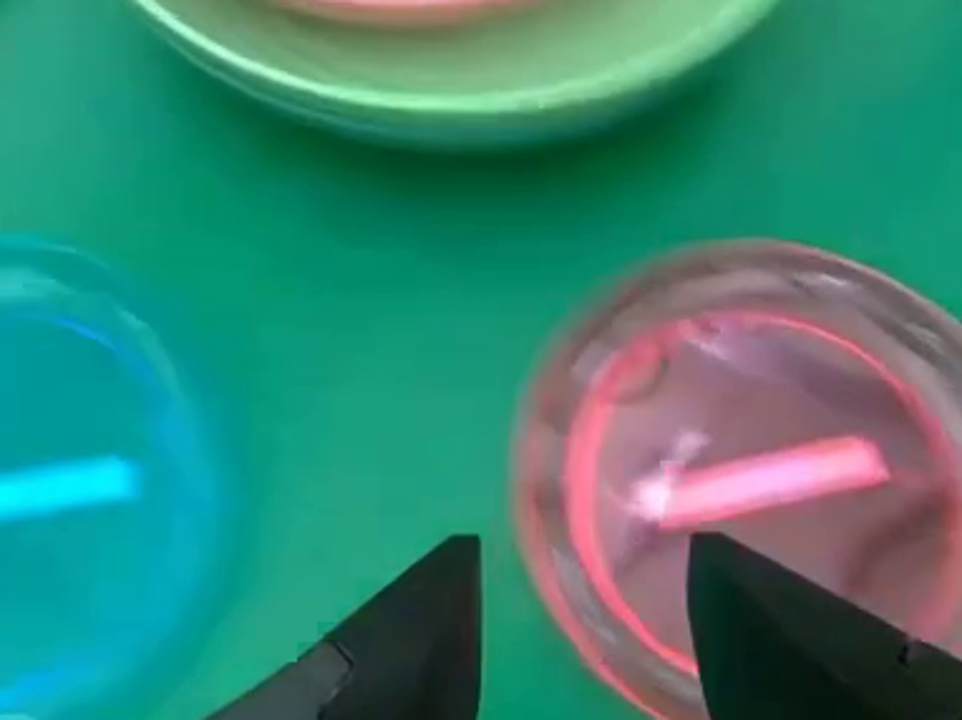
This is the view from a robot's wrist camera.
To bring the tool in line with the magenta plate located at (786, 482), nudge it right.
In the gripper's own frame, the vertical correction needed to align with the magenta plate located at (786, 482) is 4 cm down.
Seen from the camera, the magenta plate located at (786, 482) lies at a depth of 25 cm.
